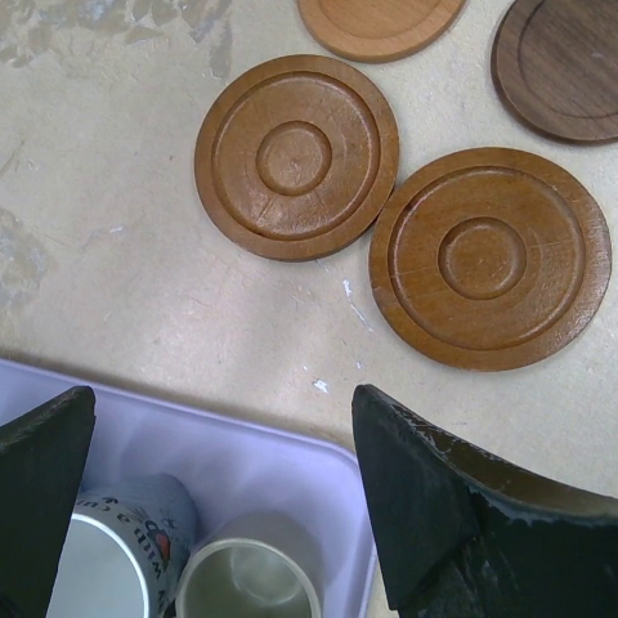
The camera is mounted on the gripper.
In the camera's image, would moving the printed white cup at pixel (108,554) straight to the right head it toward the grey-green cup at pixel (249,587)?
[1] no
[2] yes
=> 2
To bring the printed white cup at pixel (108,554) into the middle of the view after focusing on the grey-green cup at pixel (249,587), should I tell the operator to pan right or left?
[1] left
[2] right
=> 1
